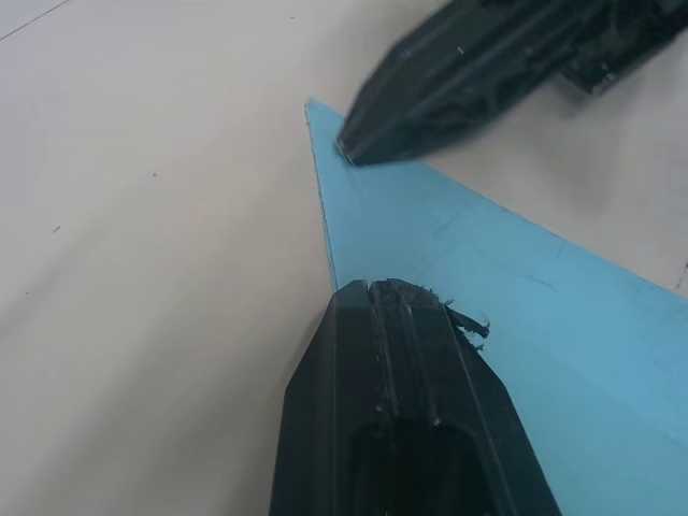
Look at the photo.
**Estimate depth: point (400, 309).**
2.8 in.

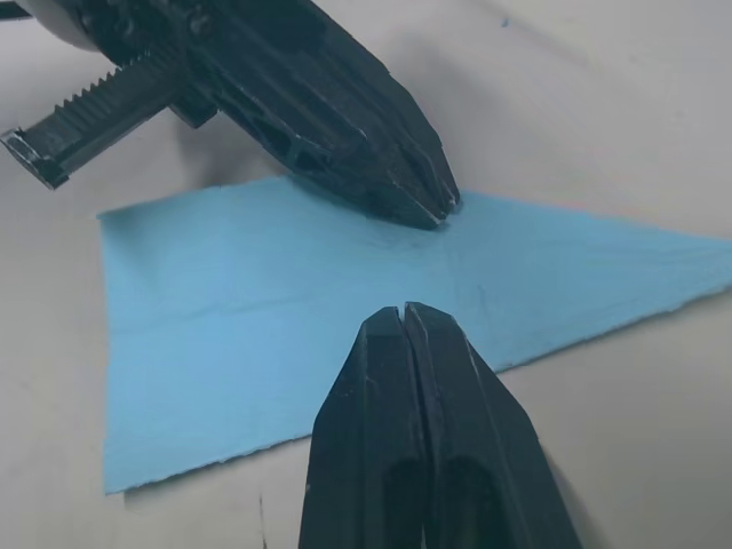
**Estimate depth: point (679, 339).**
3.7 in.

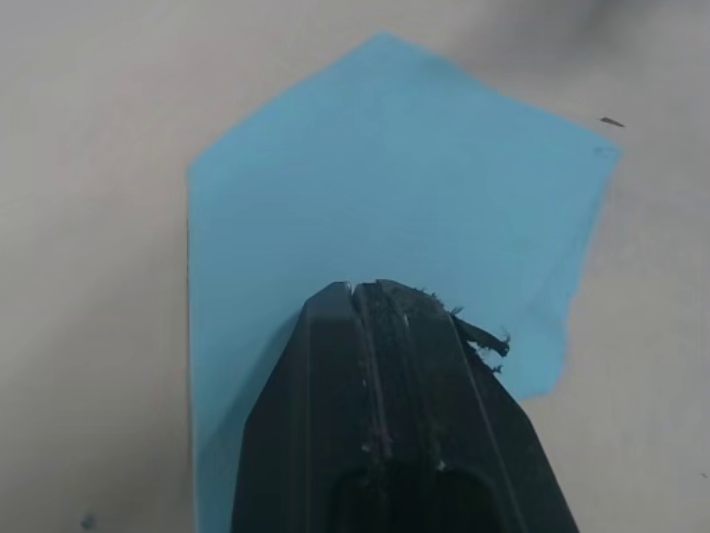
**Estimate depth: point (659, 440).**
4.1 in.

